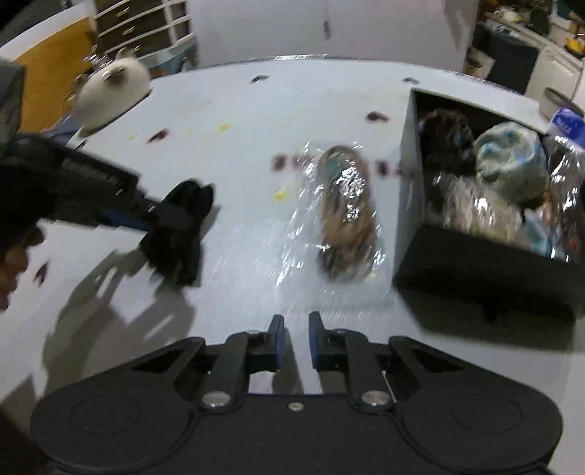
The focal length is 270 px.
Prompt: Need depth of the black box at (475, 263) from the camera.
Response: Looks like 5.2 in.

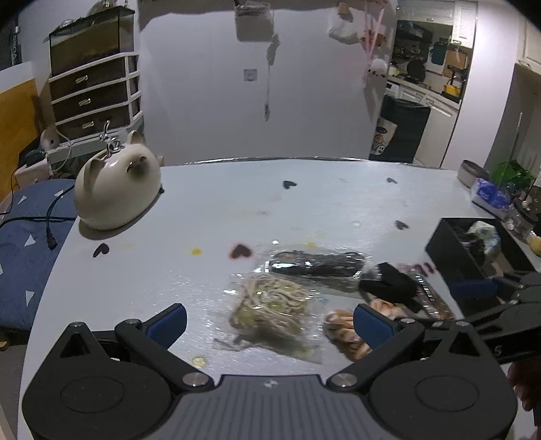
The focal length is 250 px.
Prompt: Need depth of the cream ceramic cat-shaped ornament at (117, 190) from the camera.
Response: Looks like 12.8 in.

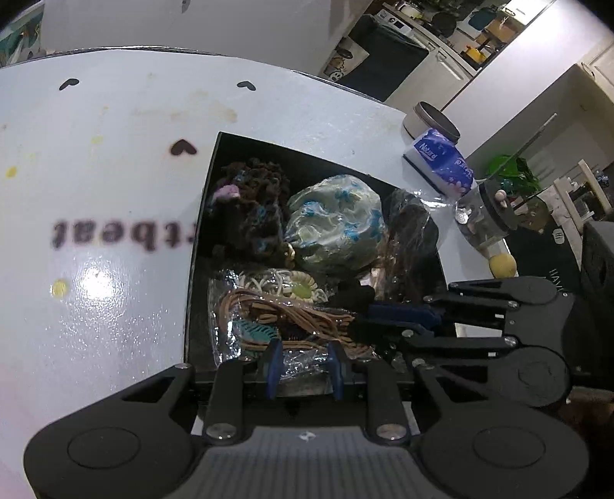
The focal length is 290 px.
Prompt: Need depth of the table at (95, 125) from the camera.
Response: Looks like 8.8 in.

